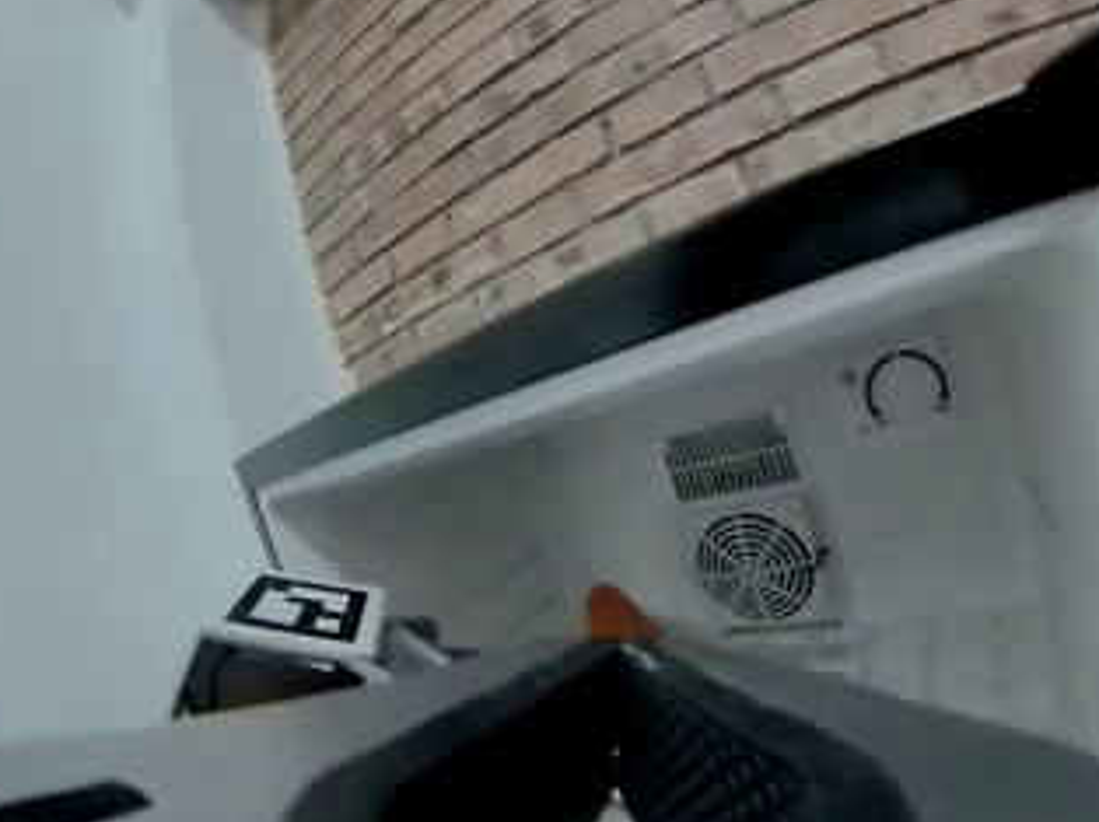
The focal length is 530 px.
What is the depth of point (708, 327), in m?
0.110
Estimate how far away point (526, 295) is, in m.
0.619
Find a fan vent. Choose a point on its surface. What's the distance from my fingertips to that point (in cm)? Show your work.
Where the fingertips would meet: at (592, 617), depth ~ 10.7 cm
Fan vent: at (754, 564), depth ~ 33.3 cm
Forward = object depth - fingertip depth = 33.3 - 10.7 = 22.6 cm
Right of the fingertips ~ 9.2 cm
Down from the fingertips ~ 7.7 cm
Straight-line distance = sqrt(forward**2 + right**2 + down**2) = sqrt(22.6**2 + 9.2**2 + 7.7**2) = 25.6 cm
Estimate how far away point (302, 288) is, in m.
0.759
